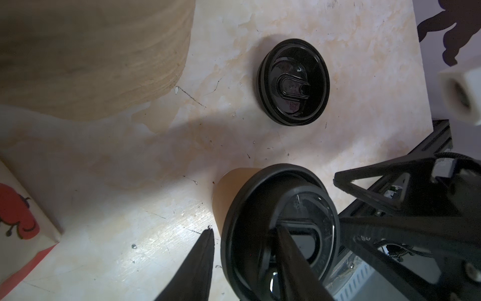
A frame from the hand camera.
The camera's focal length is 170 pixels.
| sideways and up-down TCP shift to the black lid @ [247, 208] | Right by 3 millimetres, up by 9 millimetres |
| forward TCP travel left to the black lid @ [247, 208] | 13 millimetres |
